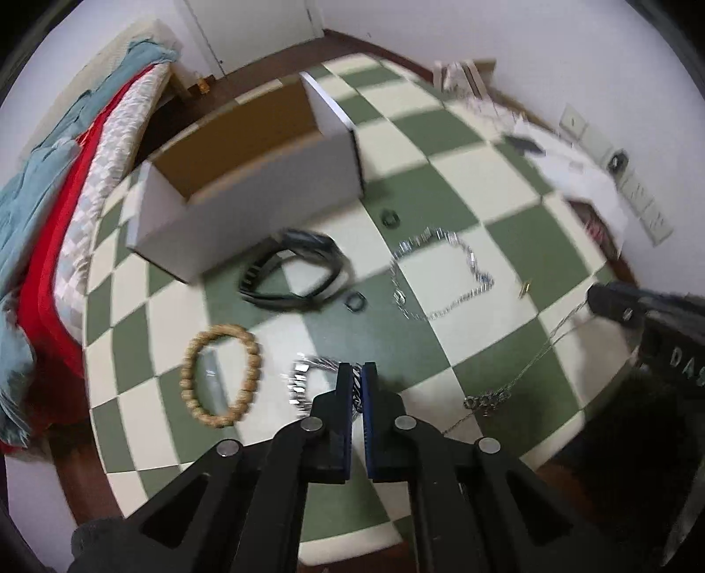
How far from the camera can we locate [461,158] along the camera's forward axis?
0.208m

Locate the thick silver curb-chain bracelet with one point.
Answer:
(304,381)

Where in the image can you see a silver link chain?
(440, 275)

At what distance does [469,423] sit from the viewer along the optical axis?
0.469ft

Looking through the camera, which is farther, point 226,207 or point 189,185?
point 189,185

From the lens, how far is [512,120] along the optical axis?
542mm

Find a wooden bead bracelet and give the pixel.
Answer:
(220,381)

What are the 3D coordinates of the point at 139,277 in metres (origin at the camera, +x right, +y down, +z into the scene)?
(-0.230, -0.023, 0.222)

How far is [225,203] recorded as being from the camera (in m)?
0.155

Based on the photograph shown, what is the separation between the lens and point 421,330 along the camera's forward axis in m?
0.167

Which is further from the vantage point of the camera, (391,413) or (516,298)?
(516,298)

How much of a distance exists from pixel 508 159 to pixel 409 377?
219 millimetres

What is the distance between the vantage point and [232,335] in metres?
0.179

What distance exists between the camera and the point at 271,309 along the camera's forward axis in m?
0.186

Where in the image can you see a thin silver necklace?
(487,399)

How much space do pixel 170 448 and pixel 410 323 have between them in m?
0.217

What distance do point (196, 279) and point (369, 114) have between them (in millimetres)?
243

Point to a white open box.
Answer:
[247, 172]

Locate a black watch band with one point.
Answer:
[292, 275]

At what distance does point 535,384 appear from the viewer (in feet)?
0.469

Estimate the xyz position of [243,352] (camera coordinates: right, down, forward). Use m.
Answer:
(-0.079, 0.038, 0.179)

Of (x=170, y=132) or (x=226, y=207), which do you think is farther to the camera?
(x=170, y=132)

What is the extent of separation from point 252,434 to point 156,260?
0.147 metres
